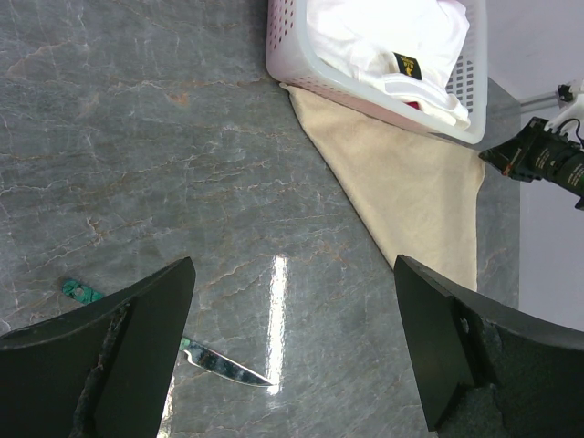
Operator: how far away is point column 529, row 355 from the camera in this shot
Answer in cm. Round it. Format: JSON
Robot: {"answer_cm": 6}
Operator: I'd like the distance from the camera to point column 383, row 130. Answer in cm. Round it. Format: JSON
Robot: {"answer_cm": 52}
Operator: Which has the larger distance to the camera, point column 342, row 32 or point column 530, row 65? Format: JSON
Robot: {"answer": "point column 530, row 65"}
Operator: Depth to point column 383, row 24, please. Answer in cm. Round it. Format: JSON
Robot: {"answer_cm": 41}
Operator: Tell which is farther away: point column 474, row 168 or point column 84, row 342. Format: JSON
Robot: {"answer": "point column 474, row 168"}
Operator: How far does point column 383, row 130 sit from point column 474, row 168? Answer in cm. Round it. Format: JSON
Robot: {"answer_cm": 29}
